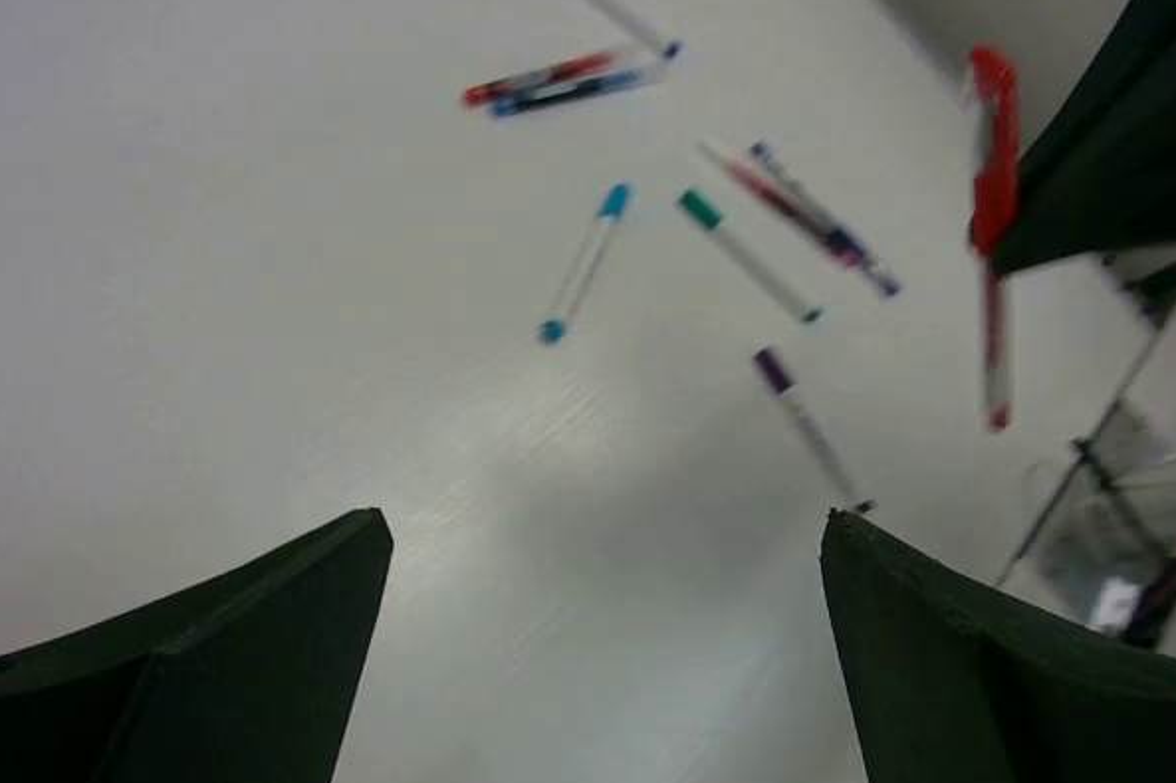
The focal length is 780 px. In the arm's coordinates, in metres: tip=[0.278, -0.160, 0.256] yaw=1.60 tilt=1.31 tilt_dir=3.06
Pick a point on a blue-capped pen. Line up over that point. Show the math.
Blue-capped pen: pixel (591, 252)
Where the gripper would land: (423, 678)
Error right in the image ≈ 0.075 m
Error up in the image ≈ 0.251 m
Image right, in the arm's axes = (cos(yaw), sin(yaw)) = (cos(1.60), sin(1.60)) = (-0.029, 1.000)
Image up, in the arm's axes = (-sin(yaw), cos(yaw)) = (-1.000, -0.029)
Move = error right × image right + error up × image up = 0.075 × (-0.029, 1.000) + 0.251 × (-1.000, -0.029) = (-0.253, 0.068) m
Goal = tip + move = (0.278, -0.160) + (-0.253, 0.068) = (0.025, -0.092) m
Length of the move = √((-0.253)² + 0.068²) = 0.262 m
Already lined up (within 0.02 m)? 0.262 ≥ 0.02, so no
